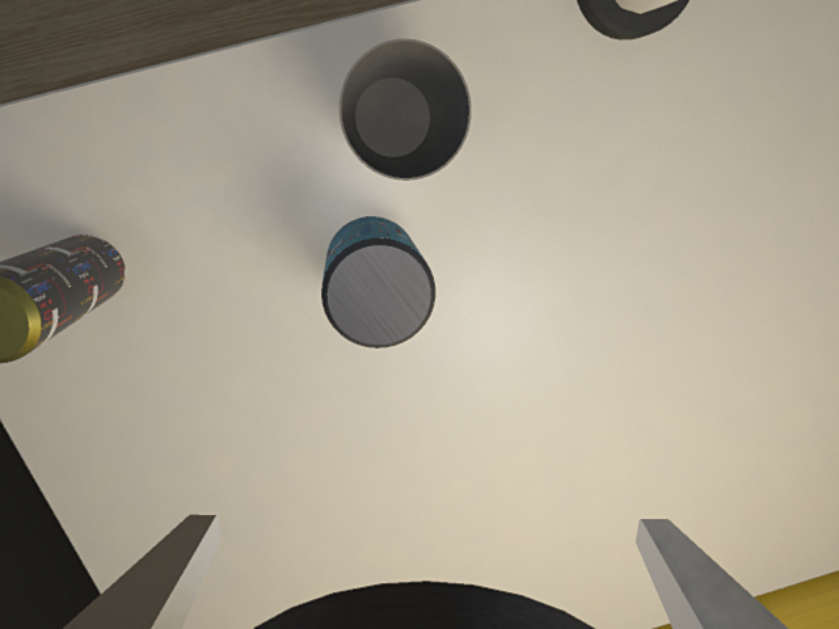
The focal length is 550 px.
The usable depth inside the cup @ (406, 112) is 97 mm.
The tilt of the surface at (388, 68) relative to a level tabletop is 79°.
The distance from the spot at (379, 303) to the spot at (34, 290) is 196 mm.
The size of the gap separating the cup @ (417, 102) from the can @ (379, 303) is 36 mm.
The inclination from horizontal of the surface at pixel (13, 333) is 0°.
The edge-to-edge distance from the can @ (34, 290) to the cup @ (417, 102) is 195 mm.
